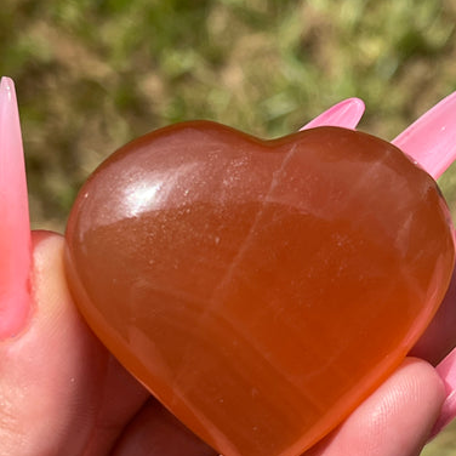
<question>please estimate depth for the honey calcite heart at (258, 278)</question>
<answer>209 millimetres</answer>
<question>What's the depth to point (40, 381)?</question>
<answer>208 millimetres</answer>
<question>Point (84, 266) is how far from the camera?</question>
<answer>206 millimetres</answer>
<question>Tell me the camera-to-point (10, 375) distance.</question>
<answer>208 millimetres</answer>
